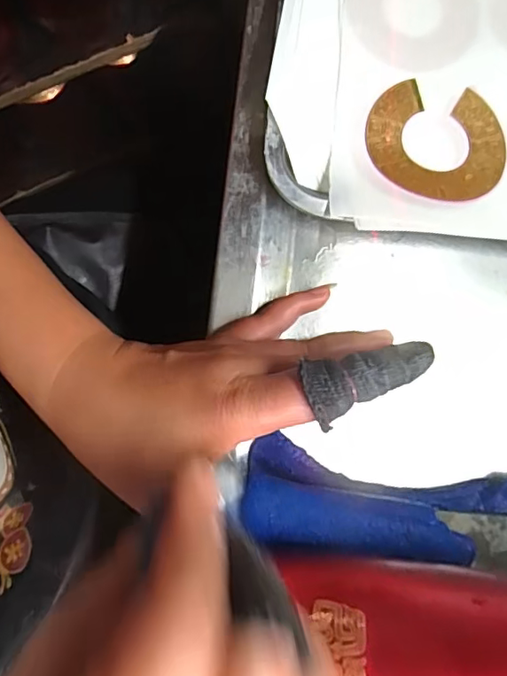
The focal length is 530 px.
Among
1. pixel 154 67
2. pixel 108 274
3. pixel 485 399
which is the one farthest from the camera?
pixel 154 67

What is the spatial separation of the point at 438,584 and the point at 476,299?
0.17 meters

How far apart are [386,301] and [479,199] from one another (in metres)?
0.08

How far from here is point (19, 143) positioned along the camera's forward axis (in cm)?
63.1

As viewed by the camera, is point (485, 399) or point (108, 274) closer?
point (485, 399)

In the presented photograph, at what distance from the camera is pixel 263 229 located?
303 millimetres

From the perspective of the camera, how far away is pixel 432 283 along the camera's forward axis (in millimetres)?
323

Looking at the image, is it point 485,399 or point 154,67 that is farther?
point 154,67

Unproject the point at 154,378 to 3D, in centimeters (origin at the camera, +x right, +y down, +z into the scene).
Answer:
(-4.4, 1.4, 23.9)

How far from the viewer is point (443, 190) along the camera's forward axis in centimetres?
31.0

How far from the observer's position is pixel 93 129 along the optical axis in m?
0.64

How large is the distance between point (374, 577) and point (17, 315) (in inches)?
7.53

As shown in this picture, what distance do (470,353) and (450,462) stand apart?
0.06 m

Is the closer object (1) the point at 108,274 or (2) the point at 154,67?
(1) the point at 108,274

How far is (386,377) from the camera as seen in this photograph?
229 millimetres

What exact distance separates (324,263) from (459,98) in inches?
5.35

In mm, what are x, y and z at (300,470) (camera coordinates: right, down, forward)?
(24, 66, 306)

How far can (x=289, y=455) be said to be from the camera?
1.002 feet

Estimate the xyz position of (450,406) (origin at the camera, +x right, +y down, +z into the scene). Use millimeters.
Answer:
(113, 34, 329)

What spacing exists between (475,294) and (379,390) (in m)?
0.13

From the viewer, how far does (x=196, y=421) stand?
0.23m

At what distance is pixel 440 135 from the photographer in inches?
12.49

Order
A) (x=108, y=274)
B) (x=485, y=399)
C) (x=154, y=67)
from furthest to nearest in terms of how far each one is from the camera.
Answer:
(x=154, y=67), (x=108, y=274), (x=485, y=399)
